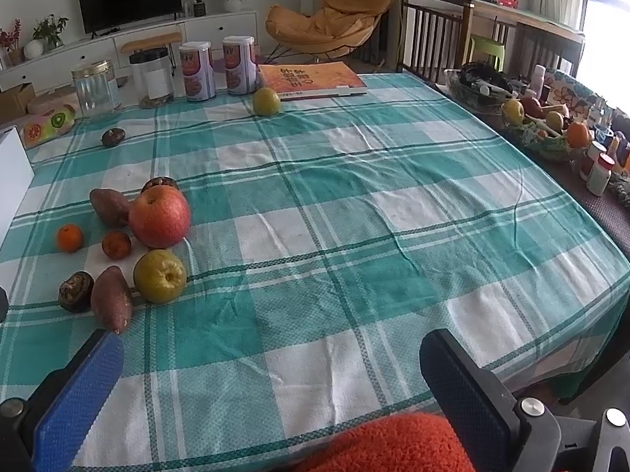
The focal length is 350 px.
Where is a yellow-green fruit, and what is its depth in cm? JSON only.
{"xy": [161, 274], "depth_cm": 29.3}
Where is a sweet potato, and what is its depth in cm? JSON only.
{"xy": [110, 300], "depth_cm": 27.5}
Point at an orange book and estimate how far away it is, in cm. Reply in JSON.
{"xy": [332, 78], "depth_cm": 67.9}
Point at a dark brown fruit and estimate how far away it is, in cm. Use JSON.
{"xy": [75, 292], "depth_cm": 29.4}
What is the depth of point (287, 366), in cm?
26.3
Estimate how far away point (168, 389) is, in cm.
24.7
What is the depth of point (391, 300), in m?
0.303
